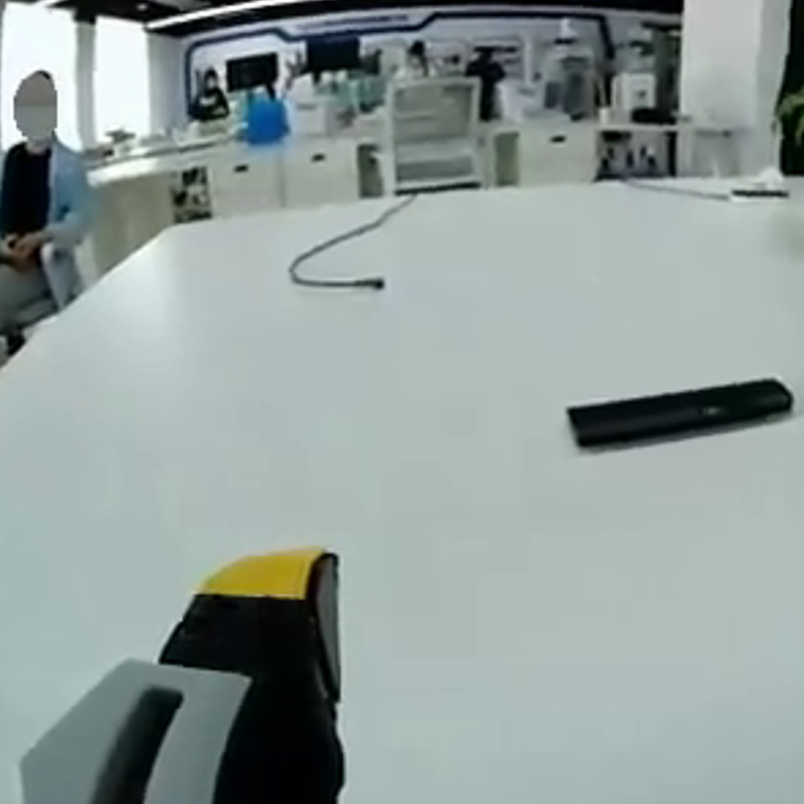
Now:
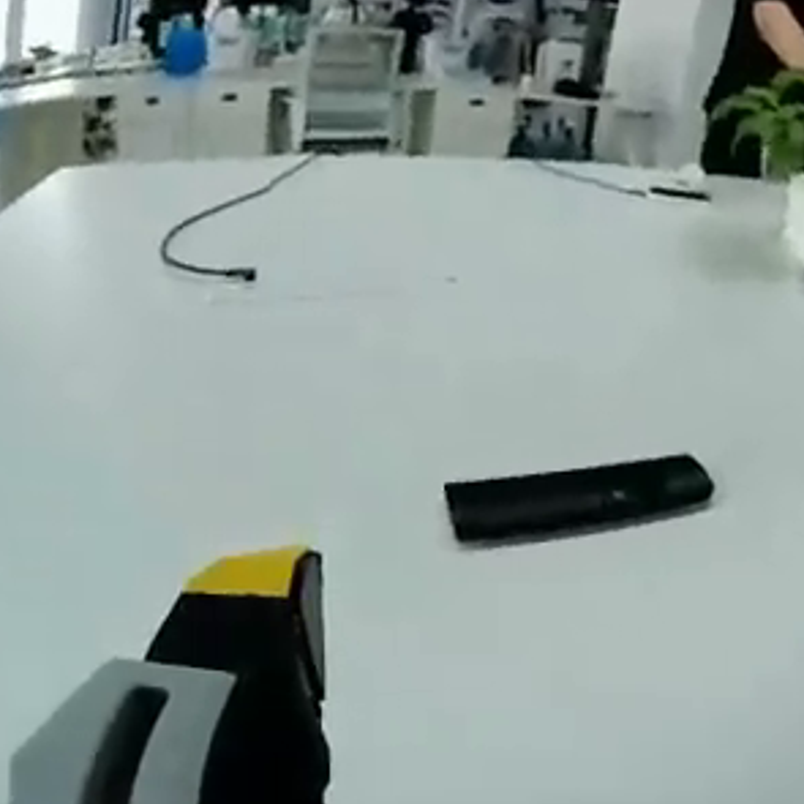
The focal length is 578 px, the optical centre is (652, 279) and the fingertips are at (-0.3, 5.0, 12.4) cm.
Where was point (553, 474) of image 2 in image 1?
[656, 398]
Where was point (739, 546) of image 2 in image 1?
out of view
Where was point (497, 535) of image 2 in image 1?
[610, 442]
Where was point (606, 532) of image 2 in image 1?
[701, 438]
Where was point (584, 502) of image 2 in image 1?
[682, 416]
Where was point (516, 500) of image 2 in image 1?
[625, 417]
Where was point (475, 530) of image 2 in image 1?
[593, 439]
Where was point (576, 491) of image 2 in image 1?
[674, 409]
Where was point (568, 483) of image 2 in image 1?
[667, 404]
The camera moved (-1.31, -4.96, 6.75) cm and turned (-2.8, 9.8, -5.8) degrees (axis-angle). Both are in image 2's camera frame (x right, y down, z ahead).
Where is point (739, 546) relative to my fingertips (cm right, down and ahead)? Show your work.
Same point in image 1: out of view, so can't triangulate
Depth by eye ≈ 28.9 cm
Right of the camera ≈ 4.8 cm
Down from the camera ≈ 14.5 cm
From the fingertips = (right, down, depth) - fingertips = (4.8, 14.5, 28.9) - (-0.3, 5.0, 12.4) = (5.1, 9.5, 16.5) cm
Is that point where the fingertips would close? no
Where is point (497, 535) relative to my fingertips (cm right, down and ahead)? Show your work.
Same point in image 1: (610, 442)
Lens distortion: too large to triangulate
Depth by eye ≈ 26.1 cm
Right of the camera ≈ -7.7 cm
Down from the camera ≈ 12.8 cm
From the fingertips = (right, down, depth) - fingertips = (-7.7, 12.8, 26.1) - (-0.3, 5.0, 12.4) = (-7.4, 7.8, 13.7) cm
Is that point where the fingertips would close? no
